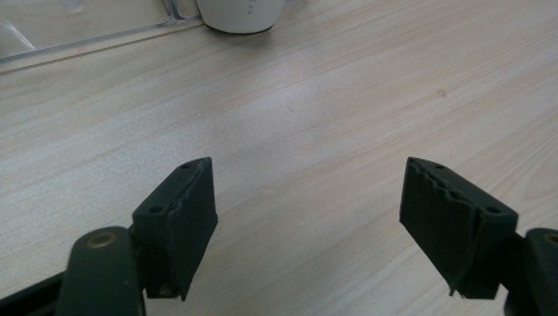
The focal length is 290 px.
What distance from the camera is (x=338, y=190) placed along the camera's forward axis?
0.486 feet

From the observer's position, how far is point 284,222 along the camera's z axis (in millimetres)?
138

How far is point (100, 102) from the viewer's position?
5.08 inches

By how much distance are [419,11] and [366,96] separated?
0.079 meters

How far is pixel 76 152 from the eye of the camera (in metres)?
0.123

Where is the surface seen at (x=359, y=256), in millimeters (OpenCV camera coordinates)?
(40, 49, 143)

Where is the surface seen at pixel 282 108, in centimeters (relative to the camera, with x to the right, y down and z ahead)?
(0.2, -2.6, 15.0)

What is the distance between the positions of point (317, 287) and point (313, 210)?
0.118ft

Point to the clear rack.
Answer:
(84, 39)

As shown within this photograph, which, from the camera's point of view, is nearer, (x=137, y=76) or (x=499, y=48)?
(x=137, y=76)

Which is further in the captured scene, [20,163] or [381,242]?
[381,242]

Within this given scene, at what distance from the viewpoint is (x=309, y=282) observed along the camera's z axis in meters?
0.135

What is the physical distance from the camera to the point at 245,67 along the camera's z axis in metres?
0.150

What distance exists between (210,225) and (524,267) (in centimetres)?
8.1

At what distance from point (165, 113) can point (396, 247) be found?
0.134 meters

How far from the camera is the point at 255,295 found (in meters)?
0.128

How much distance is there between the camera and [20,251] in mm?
111

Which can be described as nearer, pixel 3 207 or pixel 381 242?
pixel 3 207
